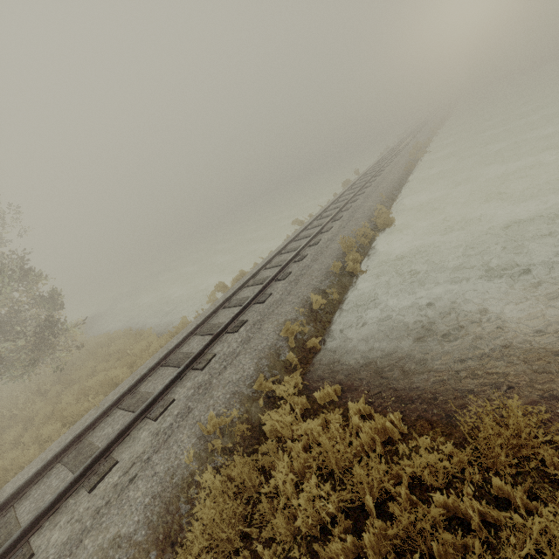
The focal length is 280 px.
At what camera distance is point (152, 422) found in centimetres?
577

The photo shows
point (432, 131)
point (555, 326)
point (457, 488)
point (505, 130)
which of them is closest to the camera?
point (457, 488)

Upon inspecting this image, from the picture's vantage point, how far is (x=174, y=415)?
5.71 meters

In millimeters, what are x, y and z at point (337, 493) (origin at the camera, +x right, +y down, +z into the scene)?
(712, 2627, 3424)

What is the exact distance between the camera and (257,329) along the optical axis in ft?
24.9

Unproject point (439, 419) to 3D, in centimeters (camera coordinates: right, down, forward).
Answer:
(225, 197, 392)

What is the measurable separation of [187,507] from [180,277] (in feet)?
78.0

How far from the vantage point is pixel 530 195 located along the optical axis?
30.5ft

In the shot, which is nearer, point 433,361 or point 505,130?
point 433,361

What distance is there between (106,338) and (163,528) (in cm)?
1382

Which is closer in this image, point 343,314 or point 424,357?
point 424,357

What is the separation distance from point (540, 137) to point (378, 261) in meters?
13.6

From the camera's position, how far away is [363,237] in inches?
413

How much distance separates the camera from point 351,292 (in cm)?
844

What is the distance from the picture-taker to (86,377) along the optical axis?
11.3 meters

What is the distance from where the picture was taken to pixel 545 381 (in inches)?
148

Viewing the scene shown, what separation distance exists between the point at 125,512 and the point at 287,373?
136 inches

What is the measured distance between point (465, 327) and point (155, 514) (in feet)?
19.7

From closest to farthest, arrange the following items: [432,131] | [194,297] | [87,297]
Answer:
1. [194,297]
2. [432,131]
3. [87,297]

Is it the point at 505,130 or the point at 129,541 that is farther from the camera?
the point at 505,130

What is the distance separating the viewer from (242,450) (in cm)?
484

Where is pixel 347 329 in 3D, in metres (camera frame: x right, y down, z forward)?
(1.67, 1.24, 6.88)
